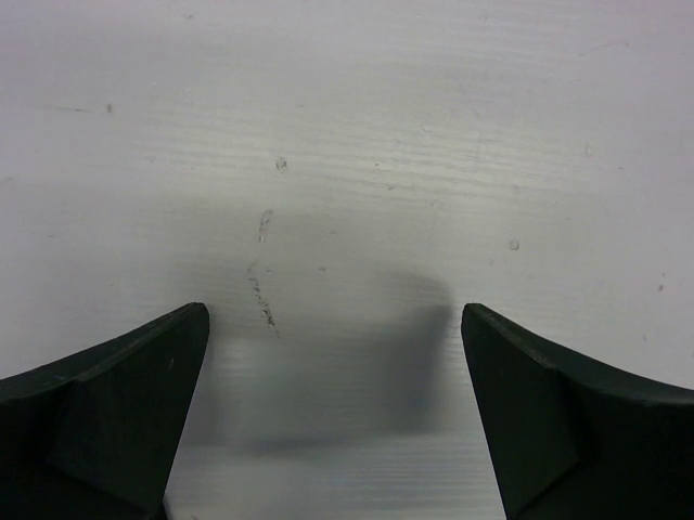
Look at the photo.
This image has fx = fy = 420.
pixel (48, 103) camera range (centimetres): 14.3
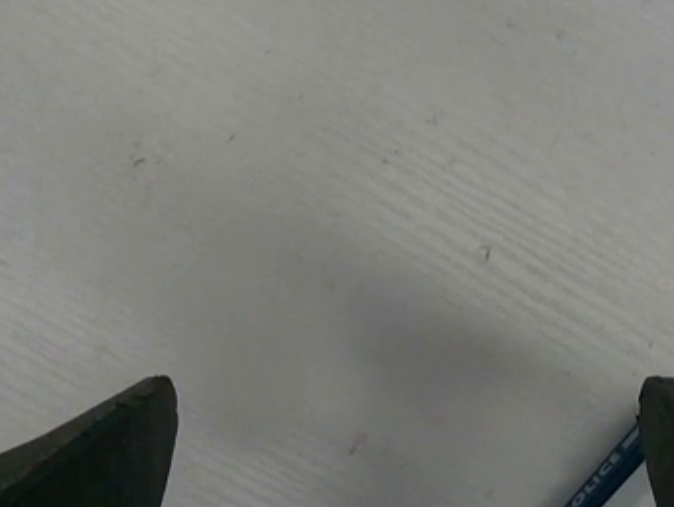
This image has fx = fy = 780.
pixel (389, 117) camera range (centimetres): 22.0
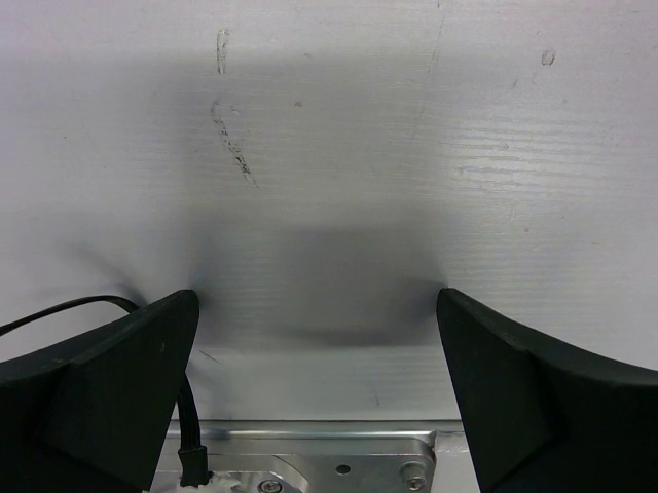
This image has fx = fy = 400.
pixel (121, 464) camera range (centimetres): 9.5
